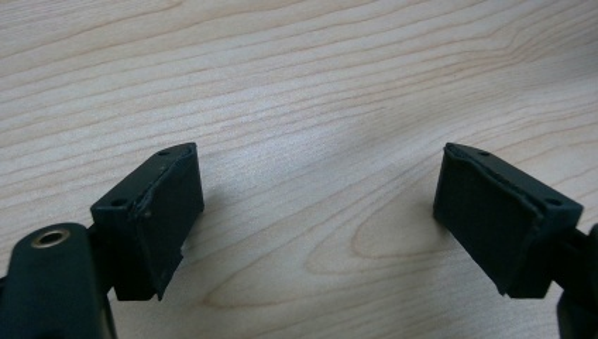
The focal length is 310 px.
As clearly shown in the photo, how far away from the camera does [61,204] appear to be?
0.10 m

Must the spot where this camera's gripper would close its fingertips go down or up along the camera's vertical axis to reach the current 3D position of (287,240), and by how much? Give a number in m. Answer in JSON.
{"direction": "down", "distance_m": 0.028}

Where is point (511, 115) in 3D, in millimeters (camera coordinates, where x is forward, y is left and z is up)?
(120, -84, 22)

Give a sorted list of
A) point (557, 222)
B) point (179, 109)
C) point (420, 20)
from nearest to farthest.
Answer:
point (557, 222)
point (179, 109)
point (420, 20)

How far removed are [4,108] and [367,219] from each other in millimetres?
142

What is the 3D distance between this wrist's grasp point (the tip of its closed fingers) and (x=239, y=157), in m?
0.03

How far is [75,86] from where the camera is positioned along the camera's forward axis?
121mm

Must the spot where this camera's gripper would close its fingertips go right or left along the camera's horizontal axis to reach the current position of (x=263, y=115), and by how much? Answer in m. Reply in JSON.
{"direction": "left", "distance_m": 0.019}

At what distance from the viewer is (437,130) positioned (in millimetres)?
117

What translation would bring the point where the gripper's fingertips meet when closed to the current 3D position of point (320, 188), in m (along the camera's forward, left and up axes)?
(-0.001, -0.003, -0.011)

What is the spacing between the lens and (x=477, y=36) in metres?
0.14

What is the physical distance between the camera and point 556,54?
0.13m

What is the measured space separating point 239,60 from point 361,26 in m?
0.06

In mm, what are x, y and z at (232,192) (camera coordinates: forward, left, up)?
(105, 23, -8)

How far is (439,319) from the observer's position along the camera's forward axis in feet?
0.30

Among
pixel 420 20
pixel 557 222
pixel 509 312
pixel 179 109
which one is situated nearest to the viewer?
pixel 557 222

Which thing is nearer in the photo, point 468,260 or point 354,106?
point 468,260

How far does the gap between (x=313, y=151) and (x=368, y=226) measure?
33 millimetres

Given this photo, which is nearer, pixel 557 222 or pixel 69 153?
pixel 557 222

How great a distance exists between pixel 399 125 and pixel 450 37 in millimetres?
55

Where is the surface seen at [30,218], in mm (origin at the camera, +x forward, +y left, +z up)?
(100, 88, -16)

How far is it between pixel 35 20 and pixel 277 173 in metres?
0.13

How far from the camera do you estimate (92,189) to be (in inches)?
4.10

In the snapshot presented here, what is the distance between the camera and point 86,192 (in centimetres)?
10.4

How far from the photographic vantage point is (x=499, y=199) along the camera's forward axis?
0.231 feet

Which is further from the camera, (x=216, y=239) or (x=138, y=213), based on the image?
(x=216, y=239)

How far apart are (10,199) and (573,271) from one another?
0.515 ft
